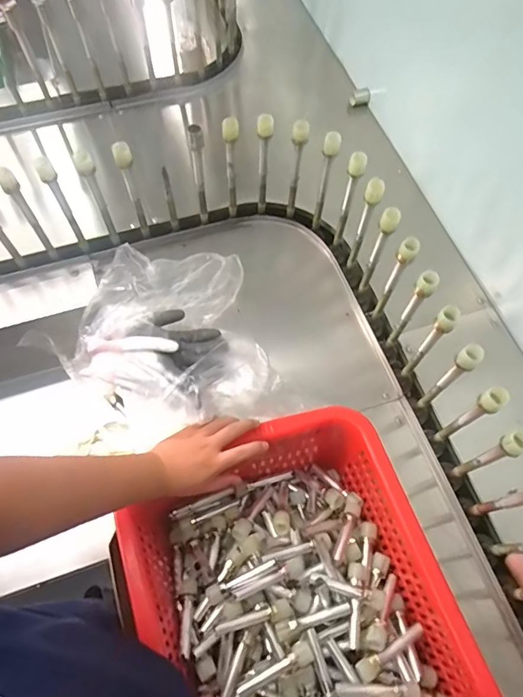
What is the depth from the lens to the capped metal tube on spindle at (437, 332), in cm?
61.1
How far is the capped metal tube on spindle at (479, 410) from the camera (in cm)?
56.7
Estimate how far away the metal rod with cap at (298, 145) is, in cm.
74.6
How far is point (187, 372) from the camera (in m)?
0.62
